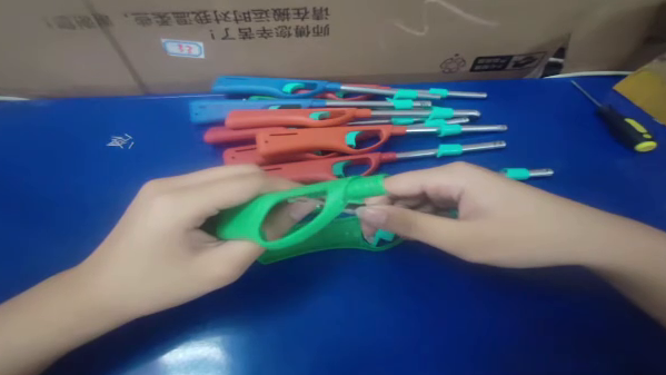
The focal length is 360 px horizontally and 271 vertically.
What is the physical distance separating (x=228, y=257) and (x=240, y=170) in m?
0.059

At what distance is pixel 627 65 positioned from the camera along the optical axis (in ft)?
1.512

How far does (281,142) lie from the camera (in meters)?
0.329

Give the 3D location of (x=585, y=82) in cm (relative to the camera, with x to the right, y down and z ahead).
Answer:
(31.7, -17.6, 44.5)

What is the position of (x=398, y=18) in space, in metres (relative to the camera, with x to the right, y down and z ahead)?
(0.069, -0.233, 0.347)

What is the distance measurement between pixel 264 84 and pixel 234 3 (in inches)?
4.39

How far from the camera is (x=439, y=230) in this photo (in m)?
0.199

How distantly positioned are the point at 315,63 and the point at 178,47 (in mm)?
156

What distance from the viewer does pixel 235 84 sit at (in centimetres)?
39.2

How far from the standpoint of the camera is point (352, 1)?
323 mm

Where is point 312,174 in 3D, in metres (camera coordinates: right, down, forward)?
(-0.019, -0.017, 0.328)

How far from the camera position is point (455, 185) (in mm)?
200

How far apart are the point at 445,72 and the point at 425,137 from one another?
144 mm

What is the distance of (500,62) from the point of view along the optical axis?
42.8cm

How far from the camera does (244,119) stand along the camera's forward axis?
345mm

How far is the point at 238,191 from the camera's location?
0.180m
